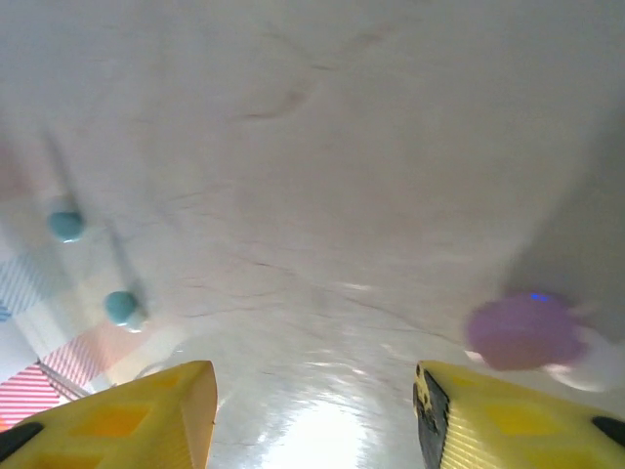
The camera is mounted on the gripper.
The camera sees the purple blob at <522, 329> at a depth of 3.4 inches.
Looking at the spot at <509, 146> and the spot at <196, 53>, the one further back is the spot at <196, 53>.
From where the picture was taken, the spot at <491, 115> is about 2.8 inches away.
From the lens, the spot at <338, 88> is about 3.5 inches away.
